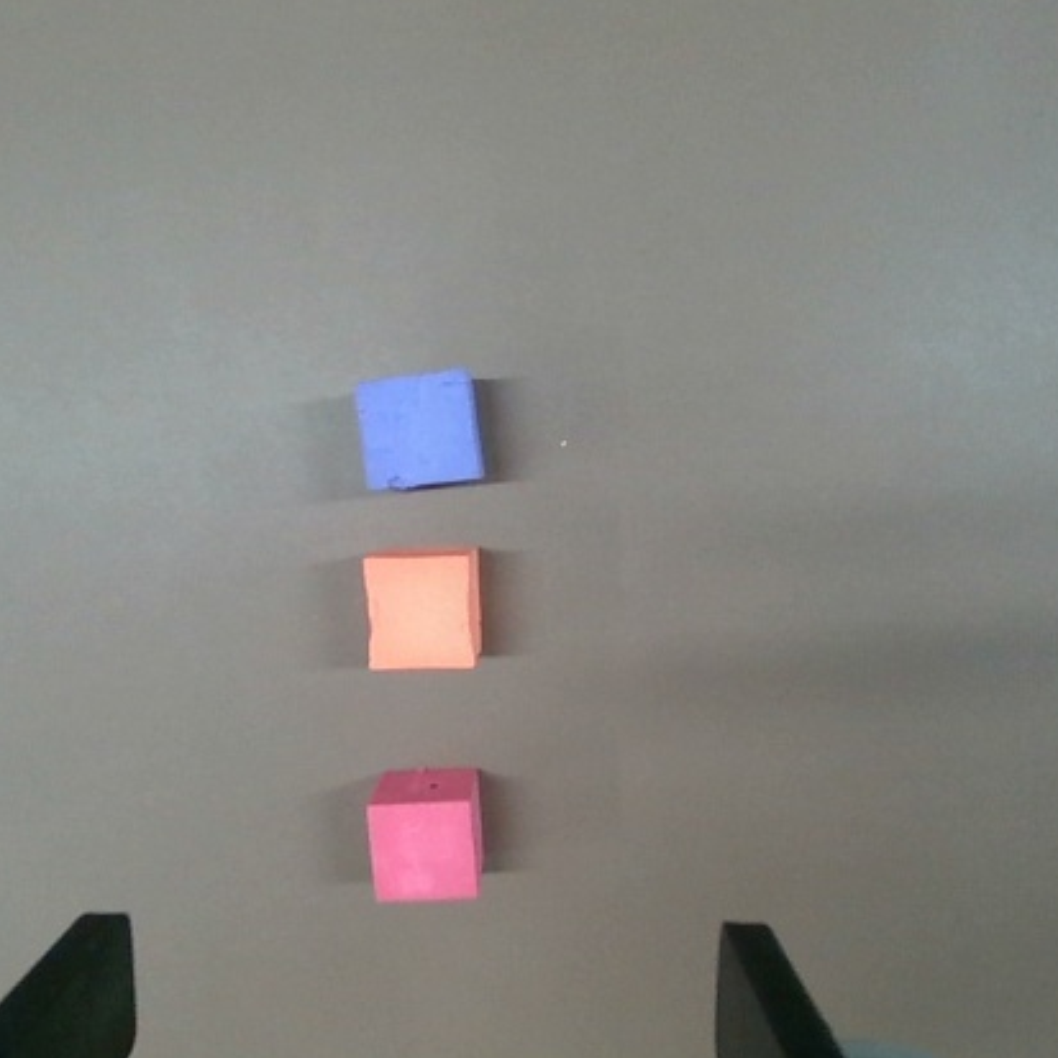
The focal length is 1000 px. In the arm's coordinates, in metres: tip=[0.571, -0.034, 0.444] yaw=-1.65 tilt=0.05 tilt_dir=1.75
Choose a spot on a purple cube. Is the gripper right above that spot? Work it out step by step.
Purple cube: pixel (421, 431)
Where the gripper would land: (510, 630)
Offset right in the picture ≈ -0.043 m
Offset up in the picture ≈ 0.117 m
Picture right, in the arm's axes = (cos(yaw), sin(yaw)) = (cos(-1.65), sin(-1.65)) = (-0.079, -0.997)
Picture up, in the arm's axes = (-sin(yaw), cos(yaw)) = (0.997, -0.079)
Move = offset right × picture right + offset up × picture up = -0.043 × (-0.079, -0.997) + 0.117 × (0.997, -0.079) = (0.120, 0.034) m
Goal = tip + move = (0.571, -0.034) + (0.120, 0.034) = (0.691, 0.000) m
Length of the move = √(0.120² + 0.034²) = 0.125 m
Lined up (within 0.02 m)? 0.125 ≥ 0.02, so no
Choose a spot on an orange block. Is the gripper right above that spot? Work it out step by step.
Orange block: pixel (426, 613)
Where the gripper would land: (510, 630)
Offset right in the picture ≈ -0.045 m
Offset up in the picture ≈ 0.018 m
Picture right, in the arm's axes = (cos(yaw), sin(yaw)) = (cos(-1.65), sin(-1.65)) = (-0.079, -0.997)
Picture up, in the arm's axes = (-sin(yaw), cos(yaw)) = (0.997, -0.079)
Move = offset right × picture right + offset up × picture up = -0.045 × (-0.079, -0.997) + 0.018 × (0.997, -0.079) = (0.022, 0.043) m
Goal = tip + move = (0.571, -0.034) + (0.022, 0.043) = (0.593, 0.009) m
Length of the move = √(0.022² + 0.043²) = 0.048 m
Lined up (within 0.02 m)? 0.048 ≥ 0.02, so no
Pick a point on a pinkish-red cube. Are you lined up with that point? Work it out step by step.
Pinkish-red cube: pixel (426, 833)
Where the gripper would land: (510, 630)
Offset right in the picture ≈ -0.049 m
Offset up in the picture ≈ -0.109 m
Picture right, in the arm's axes = (cos(yaw), sin(yaw)) = (cos(-1.65), sin(-1.65)) = (-0.079, -0.997)
Picture up, in the arm's axes = (-sin(yaw), cos(yaw)) = (0.997, -0.079)
Move = offset right × picture right + offset up × picture up = -0.049 × (-0.079, -0.997) + (-0.109) × (0.997, -0.079) = (-0.105, 0.057) m
Goal = tip + move = (0.571, -0.034) + (-0.105, 0.057) = (0.466, 0.023) m
Length of the move = √((-0.105)² + 0.057²) = 0.119 m
Lined up (within 0.02 m)? 0.119 ≥ 0.02, so no
